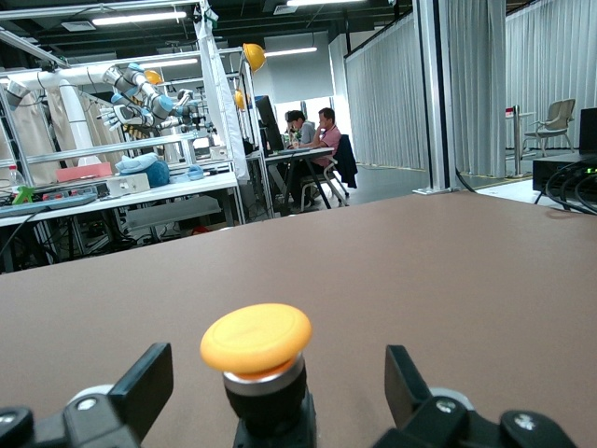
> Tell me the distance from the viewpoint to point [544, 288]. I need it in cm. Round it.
27 cm.
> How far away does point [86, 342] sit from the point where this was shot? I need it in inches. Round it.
11 in.
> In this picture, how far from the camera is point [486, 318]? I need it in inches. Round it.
10 in.
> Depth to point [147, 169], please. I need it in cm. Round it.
207 cm.
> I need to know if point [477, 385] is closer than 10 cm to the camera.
No.
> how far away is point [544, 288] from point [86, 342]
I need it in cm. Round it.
36 cm.
